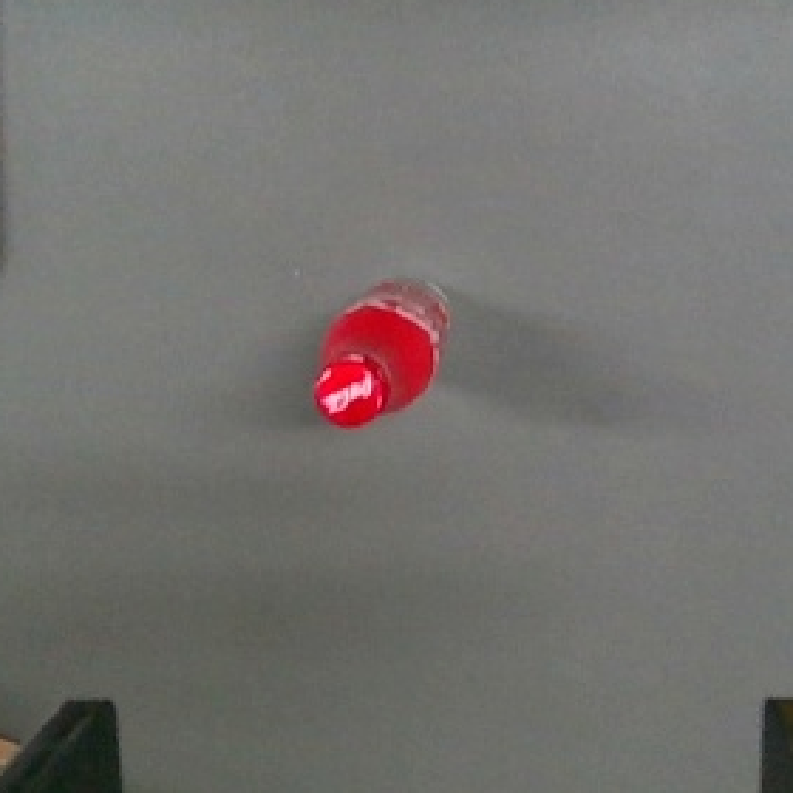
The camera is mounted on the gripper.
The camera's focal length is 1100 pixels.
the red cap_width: 2.8 centimeters
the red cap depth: 42.6 centimeters
